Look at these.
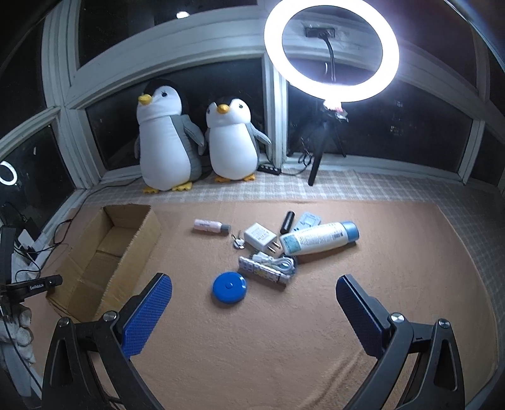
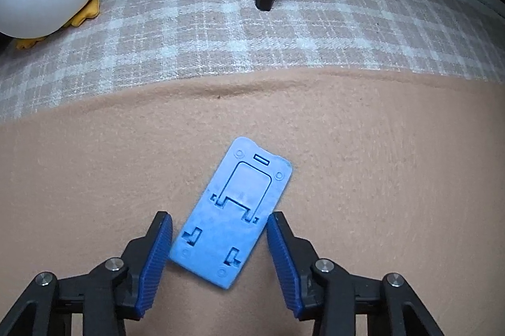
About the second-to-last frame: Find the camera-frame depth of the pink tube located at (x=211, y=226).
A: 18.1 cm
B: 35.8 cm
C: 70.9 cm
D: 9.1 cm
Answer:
B
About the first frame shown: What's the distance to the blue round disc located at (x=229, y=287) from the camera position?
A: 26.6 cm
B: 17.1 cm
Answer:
A
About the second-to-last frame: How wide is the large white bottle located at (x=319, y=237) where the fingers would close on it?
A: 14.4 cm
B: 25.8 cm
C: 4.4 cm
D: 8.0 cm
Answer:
C
